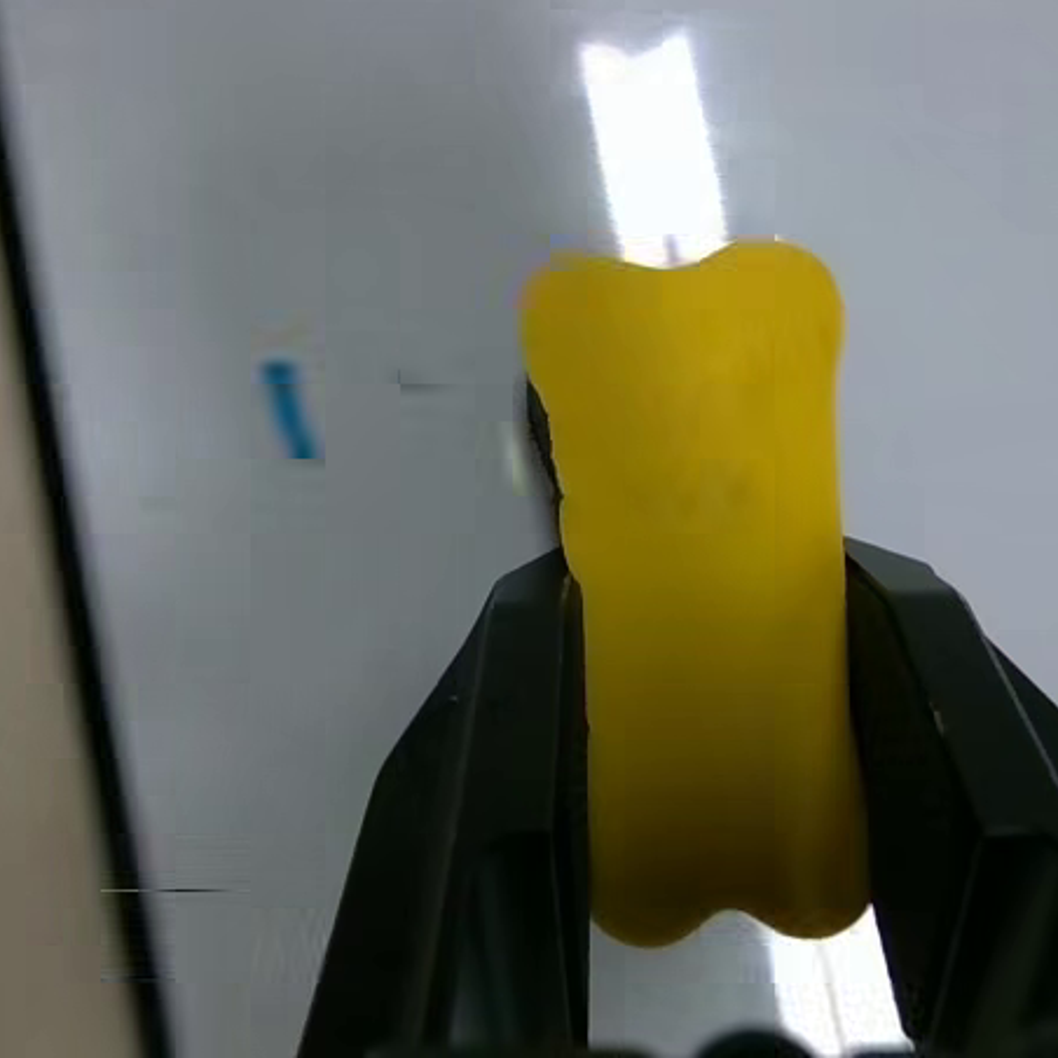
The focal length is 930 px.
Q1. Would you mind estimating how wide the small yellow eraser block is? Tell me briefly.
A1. The small yellow eraser block has a width of 0.9 in.

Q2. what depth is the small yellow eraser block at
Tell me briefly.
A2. The depth of the small yellow eraser block is 3.4 in.

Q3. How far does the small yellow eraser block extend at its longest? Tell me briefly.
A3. From one end to the other, the small yellow eraser block is roughly 2.3 in.

